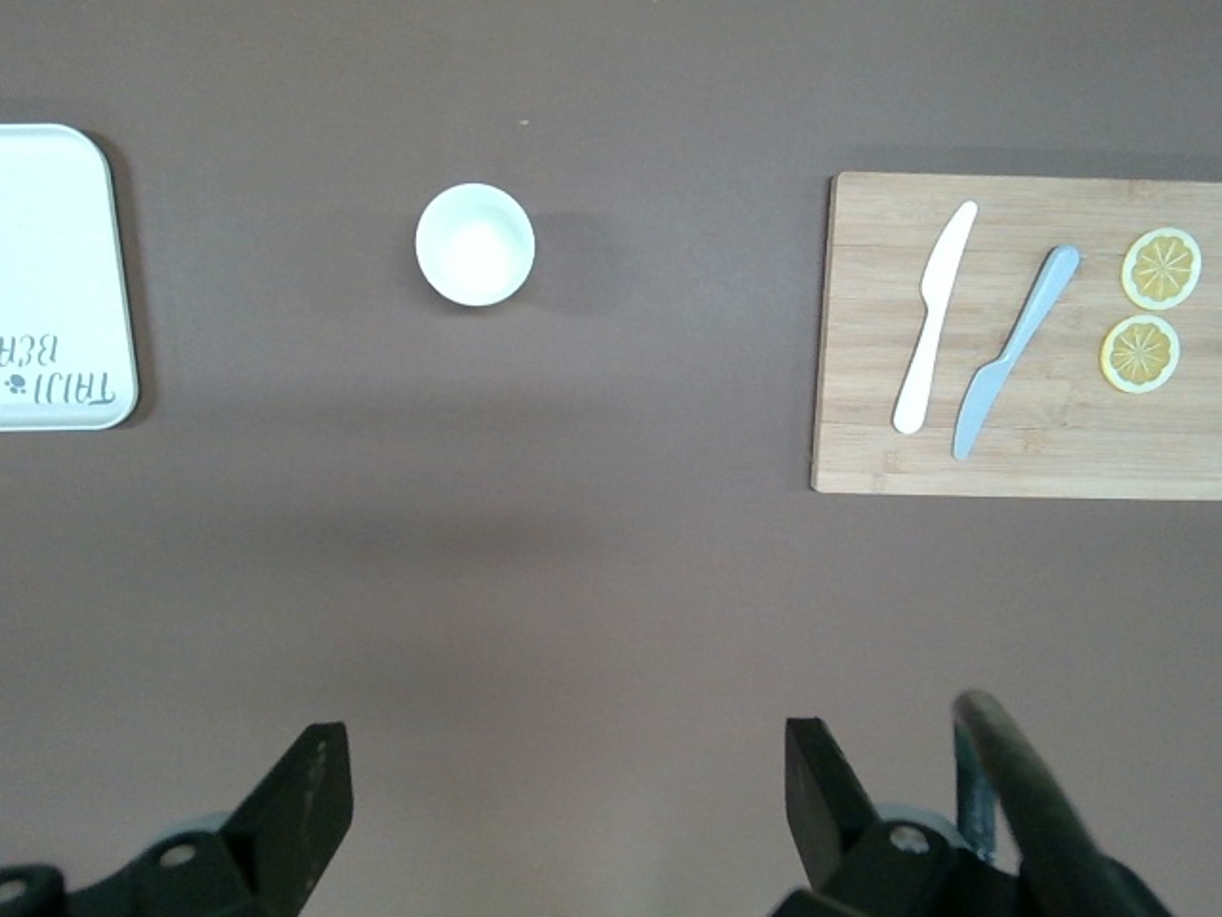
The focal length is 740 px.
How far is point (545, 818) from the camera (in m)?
0.63
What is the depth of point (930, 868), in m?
0.10
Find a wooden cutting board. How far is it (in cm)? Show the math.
Location: (1062, 434)
Edges: (1017, 496), (1024, 179)
Span in pixels = √((1024 - 1017)² + (496 - 179)²) = 317 px
Physical span ≈ 23.7 cm
Distance = focal length · physical span / span in pixels = 740 · 23.7 / 317 = 55.3 cm
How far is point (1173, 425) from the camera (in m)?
0.57
